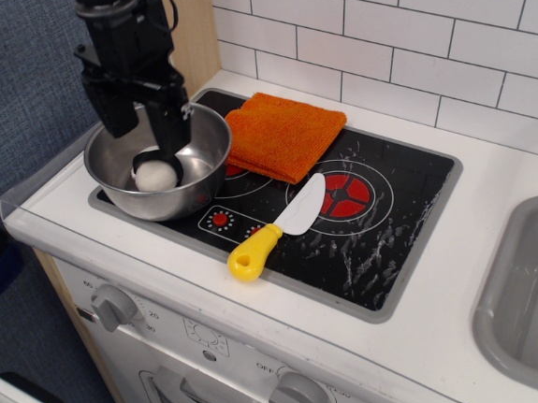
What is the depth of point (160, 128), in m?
0.391
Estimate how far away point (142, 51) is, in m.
0.383
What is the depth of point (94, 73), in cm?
41.2
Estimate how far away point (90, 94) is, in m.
0.416
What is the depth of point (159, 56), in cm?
39.5
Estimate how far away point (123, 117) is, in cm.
44.1
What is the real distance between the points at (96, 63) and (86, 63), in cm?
2.5
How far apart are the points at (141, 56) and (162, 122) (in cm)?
4.6
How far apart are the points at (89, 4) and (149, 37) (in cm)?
4.4
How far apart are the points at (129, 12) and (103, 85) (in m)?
0.071
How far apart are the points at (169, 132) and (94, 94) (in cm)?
6.9
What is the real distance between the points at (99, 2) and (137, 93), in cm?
6.7
